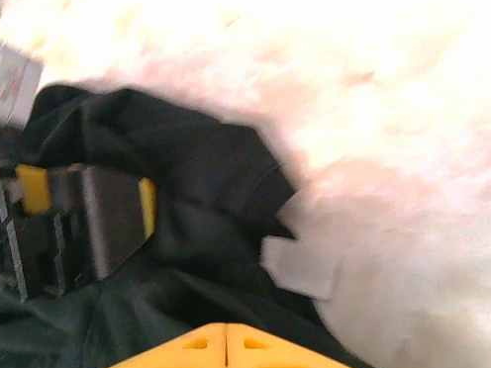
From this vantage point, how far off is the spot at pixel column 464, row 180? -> ~23.8cm
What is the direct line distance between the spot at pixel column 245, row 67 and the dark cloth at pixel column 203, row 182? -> ~11.8cm
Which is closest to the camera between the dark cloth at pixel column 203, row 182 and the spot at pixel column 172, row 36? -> the dark cloth at pixel column 203, row 182
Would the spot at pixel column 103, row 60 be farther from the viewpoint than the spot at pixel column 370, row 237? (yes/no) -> yes
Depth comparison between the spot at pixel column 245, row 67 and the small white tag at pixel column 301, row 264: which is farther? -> the spot at pixel column 245, row 67
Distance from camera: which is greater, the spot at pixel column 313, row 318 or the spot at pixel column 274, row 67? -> the spot at pixel column 274, row 67
